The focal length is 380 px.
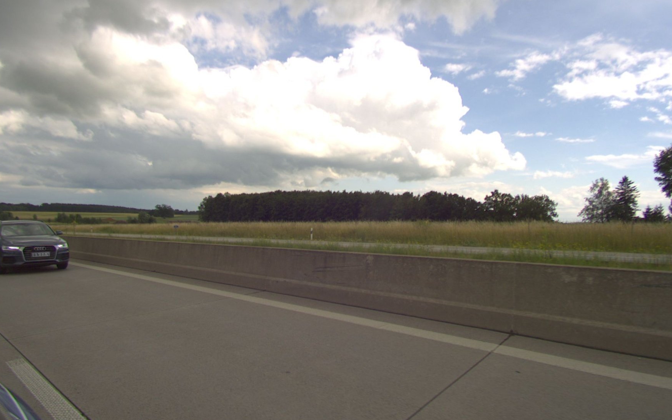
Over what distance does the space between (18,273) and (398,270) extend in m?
11.7

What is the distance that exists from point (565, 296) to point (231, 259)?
6.80 metres

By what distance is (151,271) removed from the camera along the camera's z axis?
11.3 meters

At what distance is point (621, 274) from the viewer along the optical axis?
175 inches

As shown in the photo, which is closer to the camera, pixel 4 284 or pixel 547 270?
pixel 547 270

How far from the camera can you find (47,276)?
1057 cm

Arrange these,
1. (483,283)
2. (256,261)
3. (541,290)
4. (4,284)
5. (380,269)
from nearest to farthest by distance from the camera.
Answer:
(541,290) < (483,283) < (380,269) < (256,261) < (4,284)

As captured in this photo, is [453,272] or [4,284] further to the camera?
[4,284]

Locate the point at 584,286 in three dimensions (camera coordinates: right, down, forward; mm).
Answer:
(2930, 880, 4618)

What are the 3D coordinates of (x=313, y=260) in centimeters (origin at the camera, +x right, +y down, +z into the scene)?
(-43, 94, 734)

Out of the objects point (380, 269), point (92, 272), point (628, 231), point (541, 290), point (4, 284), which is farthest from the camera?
point (628, 231)

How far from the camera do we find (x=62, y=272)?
1134 cm

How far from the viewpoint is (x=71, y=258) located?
16194 millimetres

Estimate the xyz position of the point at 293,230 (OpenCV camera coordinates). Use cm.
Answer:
(-457, 205, 4057)

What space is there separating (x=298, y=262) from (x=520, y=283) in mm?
4043

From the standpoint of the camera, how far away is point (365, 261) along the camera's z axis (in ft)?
21.8

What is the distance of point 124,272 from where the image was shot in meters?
11.4

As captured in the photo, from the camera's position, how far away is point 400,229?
3285 cm

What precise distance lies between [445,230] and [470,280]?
25.7 m

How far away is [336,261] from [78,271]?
30.6 feet

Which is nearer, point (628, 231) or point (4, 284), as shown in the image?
point (4, 284)

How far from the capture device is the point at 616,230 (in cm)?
2340

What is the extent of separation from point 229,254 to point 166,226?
54167 millimetres
